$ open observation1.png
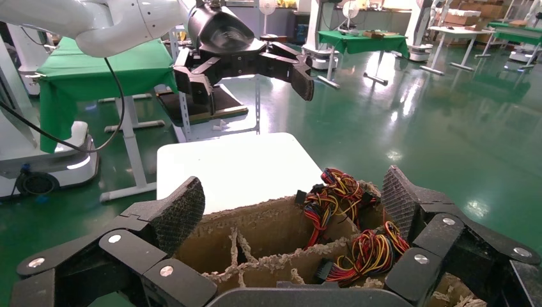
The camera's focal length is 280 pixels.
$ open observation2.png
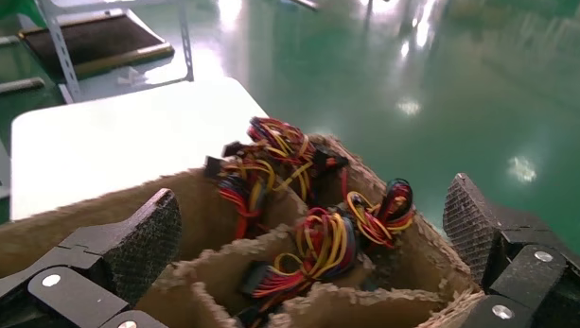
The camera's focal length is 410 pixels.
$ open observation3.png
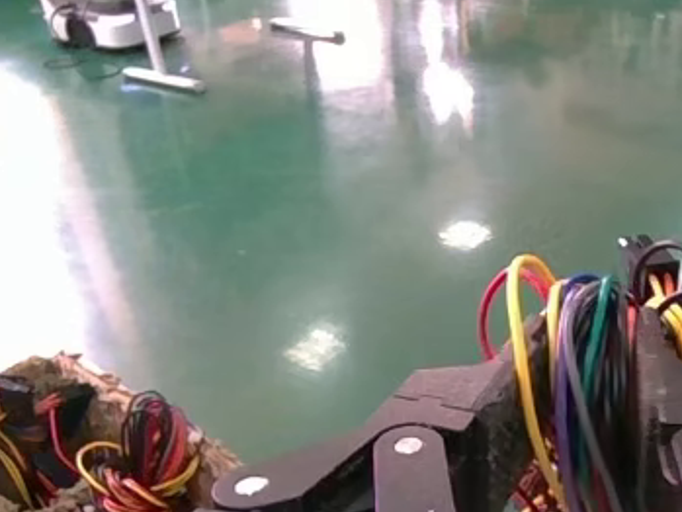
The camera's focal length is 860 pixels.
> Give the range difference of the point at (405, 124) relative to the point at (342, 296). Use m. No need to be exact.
1.0 meters
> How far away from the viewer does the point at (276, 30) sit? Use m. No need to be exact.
4.7 meters
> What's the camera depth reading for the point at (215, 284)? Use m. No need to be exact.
2.5 meters
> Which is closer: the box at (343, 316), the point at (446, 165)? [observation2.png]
the box at (343, 316)
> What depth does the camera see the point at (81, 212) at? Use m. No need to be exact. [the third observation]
3.0 meters
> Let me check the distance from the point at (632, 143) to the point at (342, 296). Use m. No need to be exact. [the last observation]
1.3 meters
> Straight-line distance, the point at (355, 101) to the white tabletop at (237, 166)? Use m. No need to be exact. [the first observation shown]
2.8 meters
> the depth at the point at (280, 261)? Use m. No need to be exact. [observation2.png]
0.4 meters
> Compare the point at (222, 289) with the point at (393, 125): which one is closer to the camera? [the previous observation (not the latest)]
the point at (222, 289)
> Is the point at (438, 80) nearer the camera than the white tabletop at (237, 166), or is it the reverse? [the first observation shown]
the white tabletop at (237, 166)
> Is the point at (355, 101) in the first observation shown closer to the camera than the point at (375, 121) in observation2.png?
no
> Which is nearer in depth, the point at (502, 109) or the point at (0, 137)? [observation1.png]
the point at (0, 137)
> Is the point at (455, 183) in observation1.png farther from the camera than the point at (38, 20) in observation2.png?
yes
